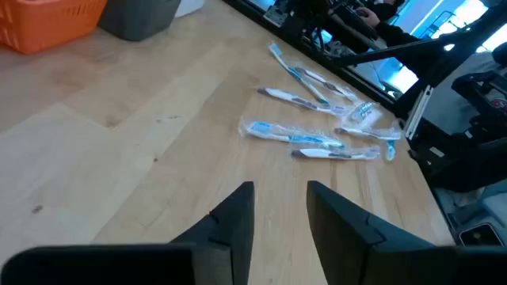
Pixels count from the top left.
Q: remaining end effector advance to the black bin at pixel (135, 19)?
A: 23.5 centimeters
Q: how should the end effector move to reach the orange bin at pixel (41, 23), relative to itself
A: 18.9 centimeters left; 7.8 centimeters up; 13.6 centimeters forward
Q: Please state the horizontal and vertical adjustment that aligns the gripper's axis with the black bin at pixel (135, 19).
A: 15.3 centimeters left; 9.2 centimeters up
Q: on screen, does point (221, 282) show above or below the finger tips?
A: below
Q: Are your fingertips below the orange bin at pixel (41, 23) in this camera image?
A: yes
